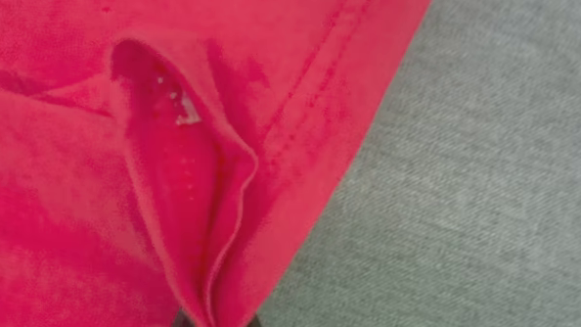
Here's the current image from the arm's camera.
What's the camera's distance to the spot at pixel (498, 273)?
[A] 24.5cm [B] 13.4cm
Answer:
B
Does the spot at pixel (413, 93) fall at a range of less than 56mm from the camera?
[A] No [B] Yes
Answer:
A
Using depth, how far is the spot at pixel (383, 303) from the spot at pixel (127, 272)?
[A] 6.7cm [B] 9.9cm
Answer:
A
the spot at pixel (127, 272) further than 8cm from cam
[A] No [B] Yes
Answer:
B
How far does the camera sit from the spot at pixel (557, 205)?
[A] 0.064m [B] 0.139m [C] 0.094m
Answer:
B
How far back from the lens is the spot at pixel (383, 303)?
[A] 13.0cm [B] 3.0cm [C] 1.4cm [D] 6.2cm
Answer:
A
